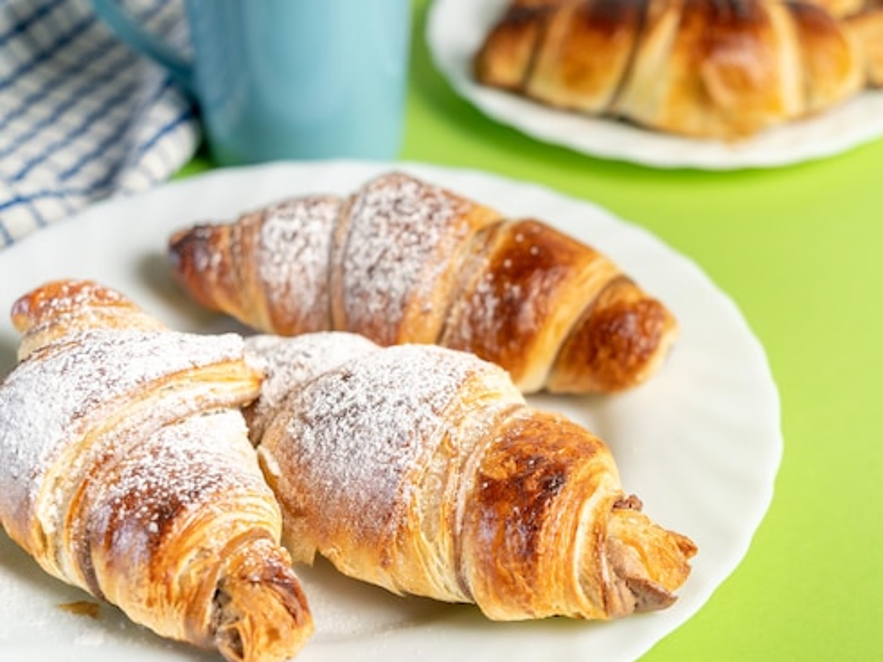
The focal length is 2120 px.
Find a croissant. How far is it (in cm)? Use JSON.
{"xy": [432, 285], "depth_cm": 55.4}
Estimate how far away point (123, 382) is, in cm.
48.9
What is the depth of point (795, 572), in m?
0.528
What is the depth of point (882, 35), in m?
0.715
